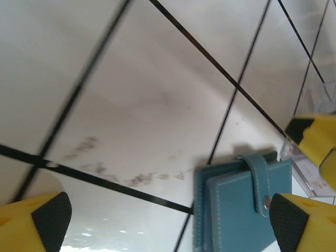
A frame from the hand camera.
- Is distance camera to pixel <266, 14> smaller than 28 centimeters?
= Yes
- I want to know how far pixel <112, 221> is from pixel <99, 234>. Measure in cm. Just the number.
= 0.9
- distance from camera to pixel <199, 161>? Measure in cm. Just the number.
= 14.8
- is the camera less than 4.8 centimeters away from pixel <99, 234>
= No
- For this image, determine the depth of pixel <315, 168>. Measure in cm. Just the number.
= 21.8
